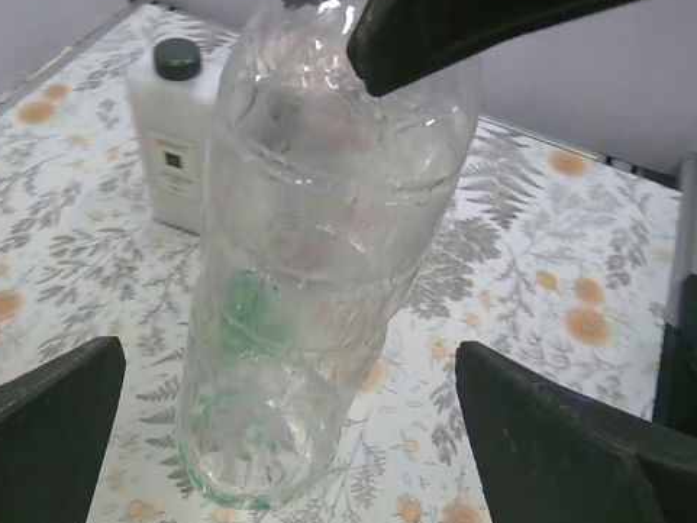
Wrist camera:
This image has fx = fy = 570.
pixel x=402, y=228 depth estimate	13 cm
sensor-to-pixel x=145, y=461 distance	40 cm
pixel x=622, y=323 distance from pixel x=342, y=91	50 cm
